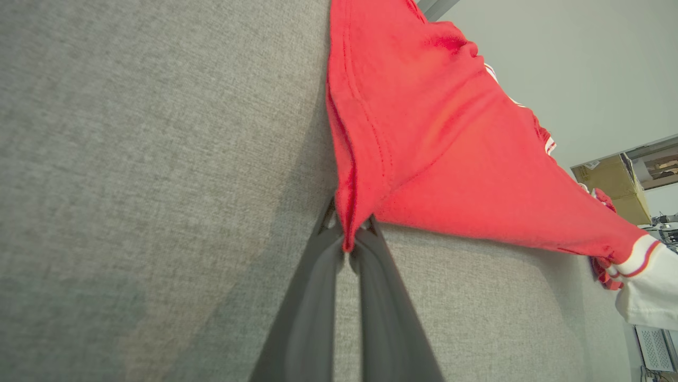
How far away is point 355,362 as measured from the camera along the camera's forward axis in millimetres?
109

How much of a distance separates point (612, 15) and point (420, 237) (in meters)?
0.721

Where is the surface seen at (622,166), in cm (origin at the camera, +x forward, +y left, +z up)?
(87.3, -101.1, 6.3)

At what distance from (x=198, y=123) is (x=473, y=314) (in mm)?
184

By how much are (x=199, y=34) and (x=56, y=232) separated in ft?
0.297

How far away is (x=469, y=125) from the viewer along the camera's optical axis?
195 millimetres

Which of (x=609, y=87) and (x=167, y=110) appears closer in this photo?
(x=167, y=110)

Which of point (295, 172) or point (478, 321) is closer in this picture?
point (295, 172)

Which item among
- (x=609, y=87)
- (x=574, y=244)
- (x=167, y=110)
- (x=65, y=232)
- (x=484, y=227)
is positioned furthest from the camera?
(x=609, y=87)

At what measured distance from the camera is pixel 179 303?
81 mm

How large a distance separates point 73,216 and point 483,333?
0.687ft

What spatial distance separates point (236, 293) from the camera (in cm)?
9.1

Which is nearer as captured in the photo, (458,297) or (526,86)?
(458,297)

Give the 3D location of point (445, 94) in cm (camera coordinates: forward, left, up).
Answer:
(18.7, -7.8, 6.6)

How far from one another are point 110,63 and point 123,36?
0.53 inches

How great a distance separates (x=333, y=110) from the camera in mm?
131

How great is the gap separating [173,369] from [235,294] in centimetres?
2.7

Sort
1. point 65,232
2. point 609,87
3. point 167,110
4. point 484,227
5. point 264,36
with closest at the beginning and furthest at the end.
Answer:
point 65,232, point 167,110, point 264,36, point 484,227, point 609,87

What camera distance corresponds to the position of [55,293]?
0.065 m

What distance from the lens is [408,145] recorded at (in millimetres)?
146

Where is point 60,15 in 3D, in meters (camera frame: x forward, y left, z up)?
(0.081, 0.096, 0.058)

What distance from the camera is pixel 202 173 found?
94mm

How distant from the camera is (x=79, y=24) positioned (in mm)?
84
